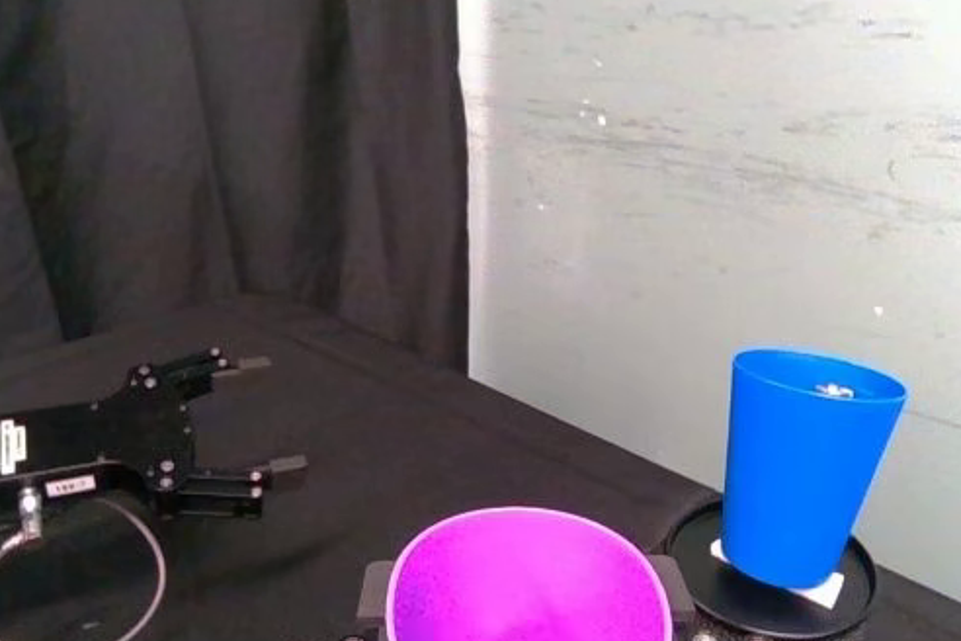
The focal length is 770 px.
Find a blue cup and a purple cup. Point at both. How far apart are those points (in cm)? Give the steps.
Blue cup: at (813, 417), depth ≈ 27.0 cm
Purple cup: at (528, 616), depth ≈ 16.7 cm
Difference across the image ≈ 11.4 cm
Depth difference = 27.0 - 16.7 = 10.3 cm
Total distance = sqrt(difference across the image^2 + depth difference^2) = sqrt(11.4^2 + 10.3^2) = 15.4 cm
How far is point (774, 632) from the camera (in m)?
0.284
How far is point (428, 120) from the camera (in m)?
0.929
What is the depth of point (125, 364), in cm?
73.4
